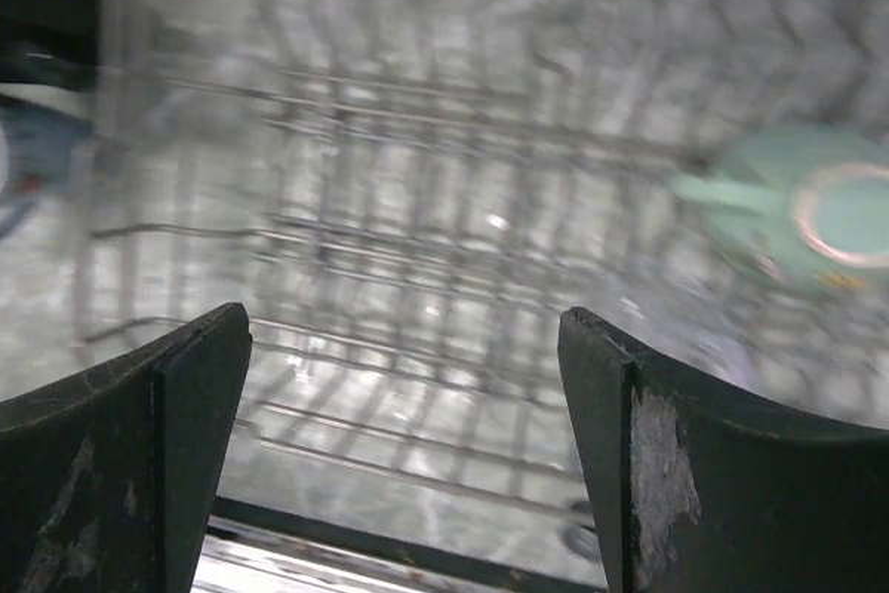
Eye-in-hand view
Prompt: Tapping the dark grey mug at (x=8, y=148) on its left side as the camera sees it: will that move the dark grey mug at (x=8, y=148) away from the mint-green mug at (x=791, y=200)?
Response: no

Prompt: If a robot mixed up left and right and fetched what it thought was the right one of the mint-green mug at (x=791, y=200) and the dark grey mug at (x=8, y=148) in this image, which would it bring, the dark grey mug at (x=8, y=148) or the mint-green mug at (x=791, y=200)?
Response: the dark grey mug

